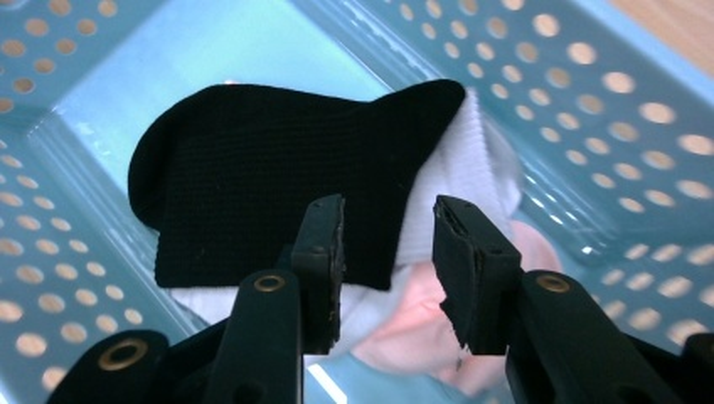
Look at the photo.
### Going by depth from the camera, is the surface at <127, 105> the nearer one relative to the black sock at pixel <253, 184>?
no

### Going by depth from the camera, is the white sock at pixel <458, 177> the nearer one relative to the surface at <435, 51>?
yes

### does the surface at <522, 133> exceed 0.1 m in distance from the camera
yes

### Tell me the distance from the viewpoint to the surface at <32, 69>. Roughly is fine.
19 cm

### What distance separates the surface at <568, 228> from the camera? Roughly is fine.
18 cm

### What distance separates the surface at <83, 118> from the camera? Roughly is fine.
21 cm

